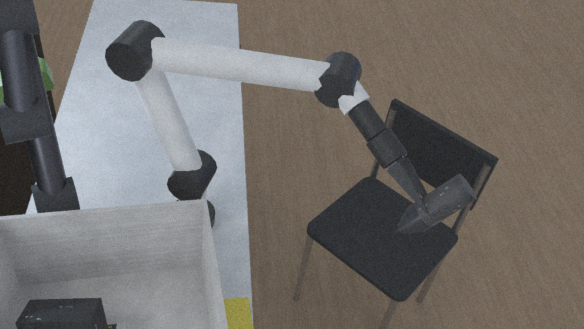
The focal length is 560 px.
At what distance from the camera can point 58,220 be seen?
42.88 inches

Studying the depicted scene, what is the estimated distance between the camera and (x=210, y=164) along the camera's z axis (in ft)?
4.195

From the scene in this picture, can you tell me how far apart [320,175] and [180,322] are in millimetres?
1792

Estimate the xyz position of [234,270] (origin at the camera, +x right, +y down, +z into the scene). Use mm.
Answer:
(-133, 244, 1299)

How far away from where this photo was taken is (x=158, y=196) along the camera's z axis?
1431 mm

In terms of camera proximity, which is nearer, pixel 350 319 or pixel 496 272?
pixel 350 319

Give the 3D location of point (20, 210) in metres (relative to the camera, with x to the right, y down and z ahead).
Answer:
(-0.982, 0.166, 2.038)

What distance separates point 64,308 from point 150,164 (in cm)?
55.1

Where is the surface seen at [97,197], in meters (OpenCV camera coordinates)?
(-0.485, 0.082, 1.404)

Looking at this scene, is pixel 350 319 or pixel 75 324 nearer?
pixel 75 324

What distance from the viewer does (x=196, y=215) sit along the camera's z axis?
3.841 ft

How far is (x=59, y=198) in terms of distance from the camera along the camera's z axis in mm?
1130

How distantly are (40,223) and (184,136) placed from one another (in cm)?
32.7

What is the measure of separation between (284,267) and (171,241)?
131.1 centimetres

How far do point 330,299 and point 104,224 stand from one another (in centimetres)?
143.7

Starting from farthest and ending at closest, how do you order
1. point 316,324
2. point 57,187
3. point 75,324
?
point 316,324, point 57,187, point 75,324

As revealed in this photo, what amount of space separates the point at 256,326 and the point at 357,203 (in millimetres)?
639

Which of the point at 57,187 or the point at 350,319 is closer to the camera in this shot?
the point at 57,187

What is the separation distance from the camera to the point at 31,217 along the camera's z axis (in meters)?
1.067

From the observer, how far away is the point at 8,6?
0.952 m

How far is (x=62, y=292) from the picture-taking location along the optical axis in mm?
1201

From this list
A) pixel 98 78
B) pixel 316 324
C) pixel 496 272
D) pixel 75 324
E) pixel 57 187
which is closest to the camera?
pixel 75 324

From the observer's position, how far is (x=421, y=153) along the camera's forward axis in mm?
2040
